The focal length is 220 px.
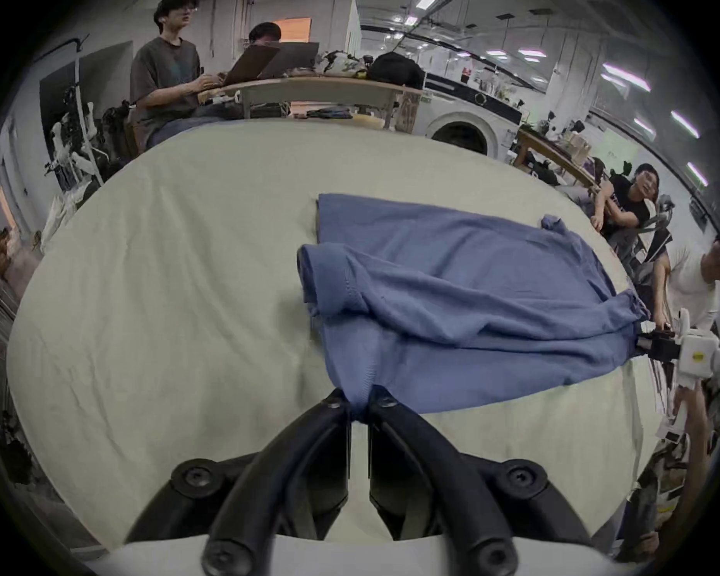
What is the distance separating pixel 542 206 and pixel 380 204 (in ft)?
1.97

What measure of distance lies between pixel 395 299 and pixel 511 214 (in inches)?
16.00

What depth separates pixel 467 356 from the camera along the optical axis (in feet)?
0.57

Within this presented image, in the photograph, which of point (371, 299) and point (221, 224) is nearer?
point (371, 299)

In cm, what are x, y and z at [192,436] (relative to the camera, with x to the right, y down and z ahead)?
(-12.6, 11.2, 10.8)

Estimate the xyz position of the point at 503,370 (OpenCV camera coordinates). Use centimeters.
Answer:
(13.2, 7.5, 16.5)

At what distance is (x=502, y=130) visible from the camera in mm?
822

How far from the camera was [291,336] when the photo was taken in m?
0.17

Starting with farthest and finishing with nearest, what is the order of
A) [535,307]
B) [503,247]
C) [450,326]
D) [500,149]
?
[500,149] → [503,247] → [535,307] → [450,326]

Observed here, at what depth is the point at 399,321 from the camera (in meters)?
0.17

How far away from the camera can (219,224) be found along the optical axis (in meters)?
0.23

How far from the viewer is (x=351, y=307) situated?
0.16 meters

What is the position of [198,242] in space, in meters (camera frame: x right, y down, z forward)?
(-0.191, -0.054, 0.213)

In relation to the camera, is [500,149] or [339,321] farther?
[500,149]

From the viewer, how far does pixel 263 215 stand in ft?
0.83

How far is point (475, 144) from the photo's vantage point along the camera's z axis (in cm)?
94.5

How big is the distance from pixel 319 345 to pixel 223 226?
19.4 centimetres

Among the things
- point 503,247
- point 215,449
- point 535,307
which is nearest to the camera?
point 215,449

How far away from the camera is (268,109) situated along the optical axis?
983 millimetres

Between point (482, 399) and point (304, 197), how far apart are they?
319 mm

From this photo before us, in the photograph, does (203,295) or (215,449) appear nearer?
(215,449)

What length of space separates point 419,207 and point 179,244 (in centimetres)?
32.1

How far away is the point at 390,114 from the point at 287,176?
0.96m
